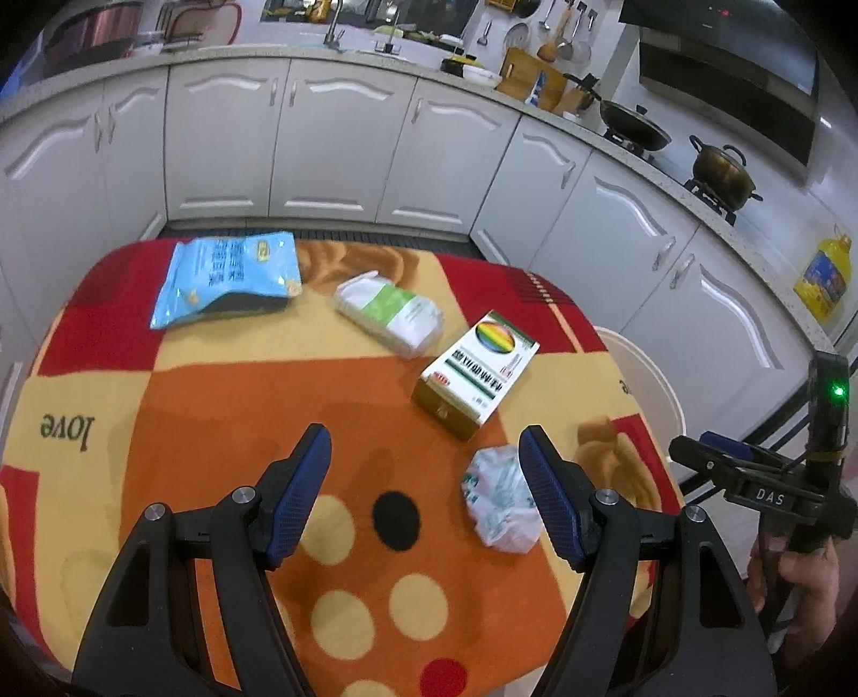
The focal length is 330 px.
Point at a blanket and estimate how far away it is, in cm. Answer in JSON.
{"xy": [161, 386], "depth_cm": 16.6}
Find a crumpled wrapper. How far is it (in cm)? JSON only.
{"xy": [503, 506], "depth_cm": 15.7}
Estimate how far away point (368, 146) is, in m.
1.059
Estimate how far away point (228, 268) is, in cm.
20.0
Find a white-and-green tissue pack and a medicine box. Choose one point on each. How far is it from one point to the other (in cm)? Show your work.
White-and-green tissue pack: at (389, 313), depth ≈ 24.0 cm
Medicine box: at (477, 375), depth ≈ 21.8 cm
Offset in the image plane ≈ 7.5 cm
Depth offset = 24.0 - 21.8 = 2.2 cm
Straight-line distance = √(offset in the image plane² + depth offset²) = √(7.5² + 2.2²) = 7.8 cm
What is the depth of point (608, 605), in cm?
4.1
